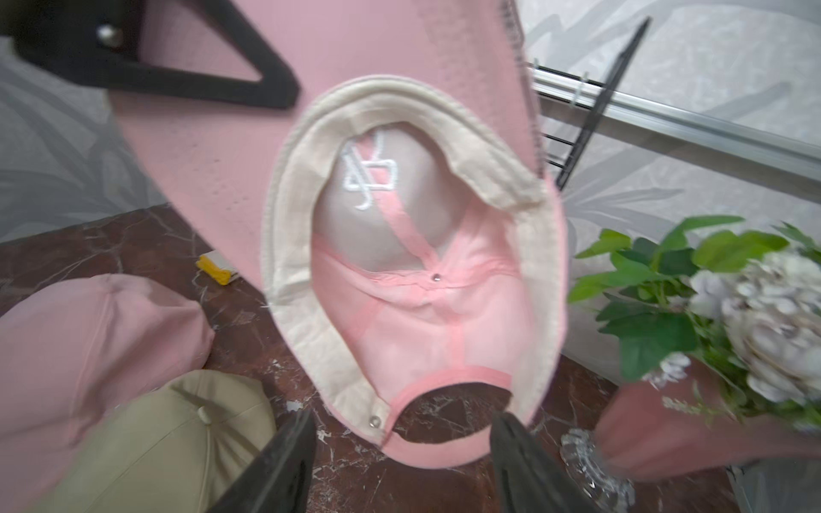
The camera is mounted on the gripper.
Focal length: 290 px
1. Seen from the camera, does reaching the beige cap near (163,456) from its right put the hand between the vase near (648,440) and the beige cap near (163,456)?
Yes
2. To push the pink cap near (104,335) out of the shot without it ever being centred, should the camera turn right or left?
Right
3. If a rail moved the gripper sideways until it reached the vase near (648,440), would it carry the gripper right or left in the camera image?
Right
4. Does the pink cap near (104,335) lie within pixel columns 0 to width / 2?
Yes
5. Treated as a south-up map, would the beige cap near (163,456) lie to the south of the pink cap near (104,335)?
No
